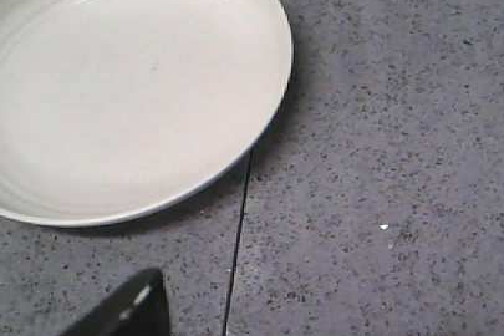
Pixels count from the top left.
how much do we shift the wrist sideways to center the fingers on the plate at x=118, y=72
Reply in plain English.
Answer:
About 0.128 metres left.
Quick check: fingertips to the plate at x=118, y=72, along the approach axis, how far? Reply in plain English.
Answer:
0.254 metres forward.
